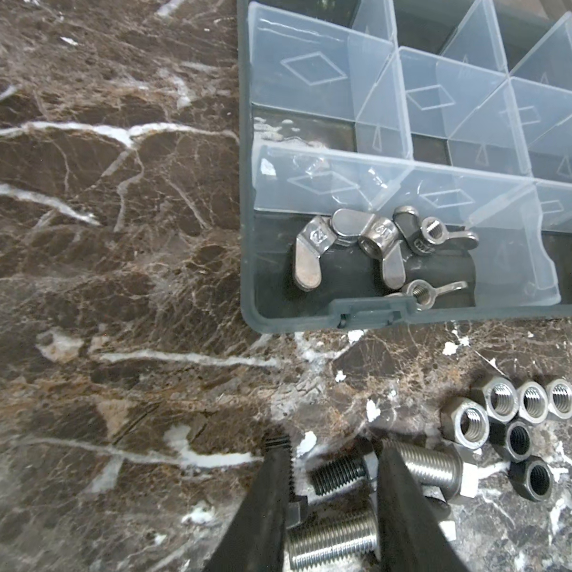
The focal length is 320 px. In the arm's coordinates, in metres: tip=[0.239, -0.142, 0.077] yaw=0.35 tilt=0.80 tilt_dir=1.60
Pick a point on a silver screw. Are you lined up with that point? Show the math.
Silver screw: pixel (331, 539)
Spot straight below the gripper: (285, 435)
Offset right in the picture ≈ 0.019 m
Offset up in the picture ≈ -0.039 m
Picture right, in the arm's axes = (cos(yaw), sin(yaw)) = (cos(0.35), sin(0.35)) = (0.939, 0.343)
Picture up, in the arm's axes = (-sin(yaw), cos(yaw)) = (-0.343, 0.939)
Move = offset right * picture right + offset up * picture up = 0.019 * (0.939, 0.343) + (-0.039) * (-0.343, 0.939) = (0.031, -0.030) m
Target = tip + move = (0.239, -0.142) + (0.031, -0.030) = (0.270, -0.172) m
Length of the move = sqrt(0.031^2 + (-0.030)^2) = 0.043 m
Lined up (within 0.02 m)? 0.043 >= 0.02, so no
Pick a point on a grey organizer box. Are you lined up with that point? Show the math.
Grey organizer box: pixel (247, 208)
Spot straight below the gripper: (285, 435)
Offset right in the picture ≈ -0.027 m
Offset up in the picture ≈ 0.086 m
Picture right, in the arm's axes = (cos(yaw), sin(yaw)) = (cos(0.35), sin(0.35)) = (0.939, 0.343)
Picture up, in the arm's axes = (-sin(yaw), cos(yaw)) = (-0.343, 0.939)
Move = offset right * picture right + offset up * picture up = -0.027 * (0.939, 0.343) + 0.086 * (-0.343, 0.939) = (-0.055, 0.071) m
Target = tip + move = (0.239, -0.142) + (-0.055, 0.071) = (0.184, -0.071) m
Length of the move = sqrt((-0.055)^2 + 0.071^2) = 0.090 m
Lined up (within 0.02 m)? 0.090 >= 0.02, so no
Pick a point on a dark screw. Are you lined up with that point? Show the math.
Dark screw: pixel (336, 475)
Spot straight below the gripper: (285, 435)
Offset right in the picture ≈ 0.023 m
Offset up in the picture ≈ -0.016 m
Picture right, in the arm's axes = (cos(yaw), sin(yaw)) = (cos(0.35), sin(0.35)) = (0.939, 0.343)
Picture up, in the arm's axes = (-sin(yaw), cos(yaw)) = (-0.343, 0.939)
Move = offset right * picture right + offset up * picture up = 0.023 * (0.939, 0.343) + (-0.016) * (-0.343, 0.939) = (0.027, -0.007) m
Target = tip + move = (0.239, -0.142) + (0.027, -0.007) = (0.266, -0.149) m
Length of the move = sqrt(0.027^2 + (-0.007)^2) = 0.028 m
Lined up (within 0.02 m)? 0.028 >= 0.02, so no
